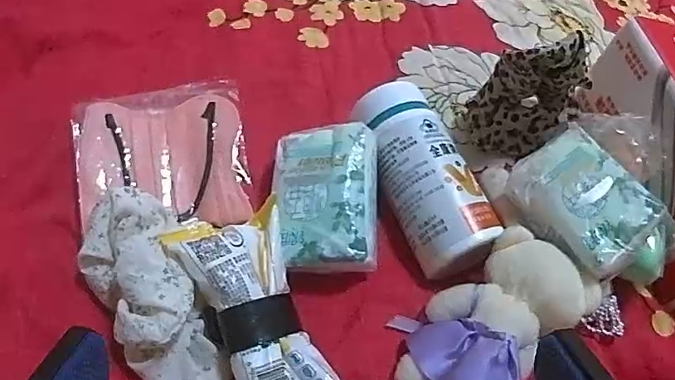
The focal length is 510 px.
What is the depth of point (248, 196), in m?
0.267
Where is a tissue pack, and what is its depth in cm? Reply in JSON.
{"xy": [323, 197], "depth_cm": 25.5}
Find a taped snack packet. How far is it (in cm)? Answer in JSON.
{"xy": [260, 322], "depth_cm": 21.5}
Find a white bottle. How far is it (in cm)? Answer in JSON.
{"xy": [422, 181], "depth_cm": 26.5}
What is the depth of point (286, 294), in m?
0.233
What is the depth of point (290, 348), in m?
0.215
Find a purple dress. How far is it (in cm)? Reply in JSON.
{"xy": [492, 328], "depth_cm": 21.9}
